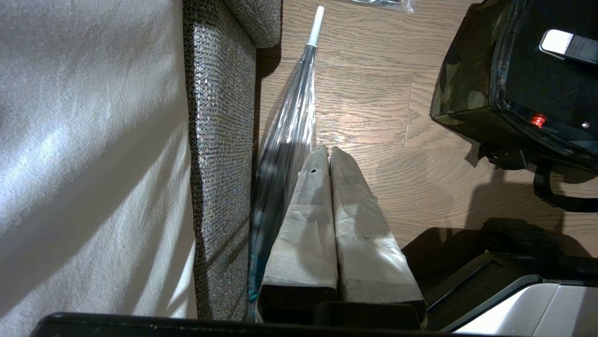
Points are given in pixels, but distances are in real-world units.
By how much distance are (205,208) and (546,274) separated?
0.356 m

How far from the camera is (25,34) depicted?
9.5cm

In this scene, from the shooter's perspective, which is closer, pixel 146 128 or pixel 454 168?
pixel 146 128

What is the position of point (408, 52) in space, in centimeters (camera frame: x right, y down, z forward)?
(19.8, -21.2, 52.9)

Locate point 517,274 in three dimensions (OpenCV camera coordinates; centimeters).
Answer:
(23.8, 10.8, 32.0)

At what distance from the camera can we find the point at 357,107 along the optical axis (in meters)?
0.543

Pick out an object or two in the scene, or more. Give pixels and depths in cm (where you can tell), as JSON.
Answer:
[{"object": "clear folded umbrella", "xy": [287, 130]}, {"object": "grey sofa", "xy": [219, 117], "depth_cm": 26.9}]

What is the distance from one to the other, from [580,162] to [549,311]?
0.220 metres

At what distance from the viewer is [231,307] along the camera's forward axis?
0.346 metres

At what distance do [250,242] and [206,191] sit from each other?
0.871 ft

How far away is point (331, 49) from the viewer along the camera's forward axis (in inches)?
20.98

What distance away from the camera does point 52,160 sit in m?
0.103

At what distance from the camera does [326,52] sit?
1.752ft

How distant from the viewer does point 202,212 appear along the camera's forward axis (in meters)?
0.254

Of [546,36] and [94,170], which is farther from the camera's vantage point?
[546,36]

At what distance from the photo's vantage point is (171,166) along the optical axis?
0.197 meters

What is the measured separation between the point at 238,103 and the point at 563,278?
391 millimetres

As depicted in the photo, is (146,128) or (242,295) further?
(242,295)
